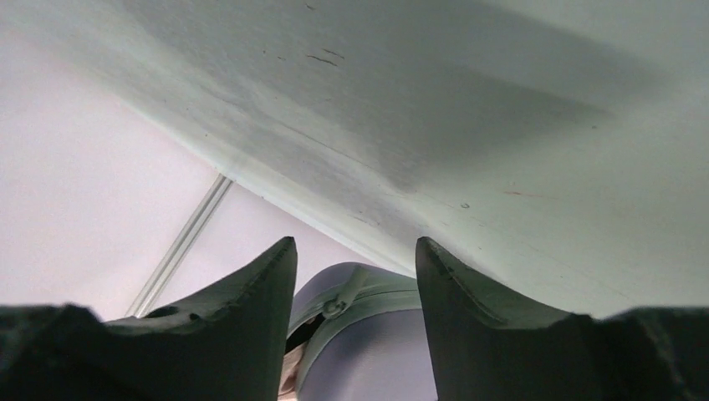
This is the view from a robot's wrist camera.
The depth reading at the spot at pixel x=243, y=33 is 3.9 in.
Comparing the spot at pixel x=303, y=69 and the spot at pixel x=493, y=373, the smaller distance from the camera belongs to the spot at pixel x=493, y=373.
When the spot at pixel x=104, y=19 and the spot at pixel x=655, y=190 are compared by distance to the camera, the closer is the spot at pixel x=655, y=190.
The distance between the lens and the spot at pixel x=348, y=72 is 3.4 in.
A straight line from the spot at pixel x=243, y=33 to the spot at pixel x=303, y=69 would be 0.8 in long.
